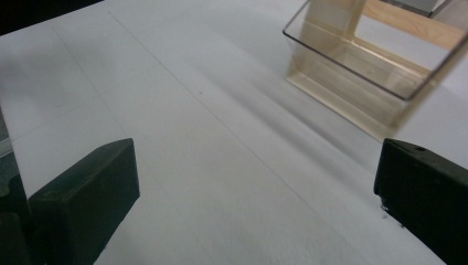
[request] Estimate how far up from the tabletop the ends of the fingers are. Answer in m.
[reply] 0.117
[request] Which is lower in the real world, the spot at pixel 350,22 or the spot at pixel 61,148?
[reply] spot at pixel 61,148
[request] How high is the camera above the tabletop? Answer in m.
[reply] 0.213
